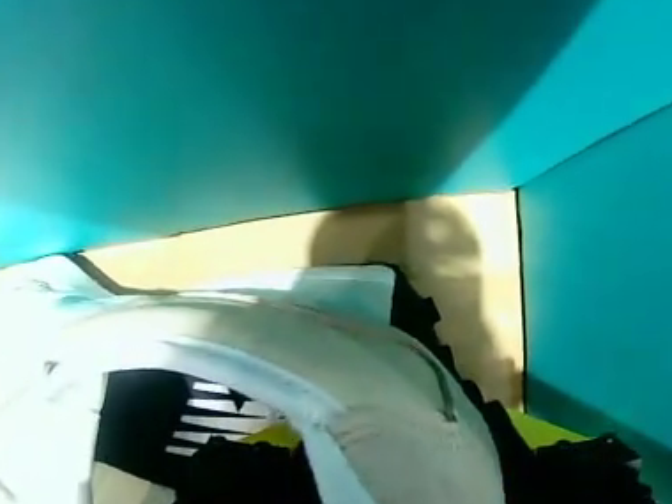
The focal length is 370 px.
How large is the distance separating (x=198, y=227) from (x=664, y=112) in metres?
0.155

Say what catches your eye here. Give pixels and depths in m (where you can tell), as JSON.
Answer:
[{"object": "shoe", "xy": [283, 351]}, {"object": "shoebox", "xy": [372, 68], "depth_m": 0.051}]

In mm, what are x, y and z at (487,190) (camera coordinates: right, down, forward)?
(58, -25, 136)

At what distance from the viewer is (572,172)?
9.7cm

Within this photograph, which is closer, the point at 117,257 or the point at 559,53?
the point at 559,53

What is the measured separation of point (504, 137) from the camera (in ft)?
0.263

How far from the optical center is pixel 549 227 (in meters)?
0.116

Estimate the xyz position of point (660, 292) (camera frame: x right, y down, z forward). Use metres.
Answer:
(0.072, 0.008, 0.060)

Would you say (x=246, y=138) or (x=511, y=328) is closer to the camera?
(x=246, y=138)

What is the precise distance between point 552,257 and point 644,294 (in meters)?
0.049

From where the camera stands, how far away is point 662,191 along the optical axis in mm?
58

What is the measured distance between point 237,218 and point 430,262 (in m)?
0.076

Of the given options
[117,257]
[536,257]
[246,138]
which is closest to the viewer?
[246,138]

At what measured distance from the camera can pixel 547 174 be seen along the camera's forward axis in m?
0.113

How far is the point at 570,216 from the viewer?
101 millimetres

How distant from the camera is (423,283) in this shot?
144 millimetres

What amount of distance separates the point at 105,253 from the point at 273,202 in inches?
3.75

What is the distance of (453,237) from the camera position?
0.143 metres
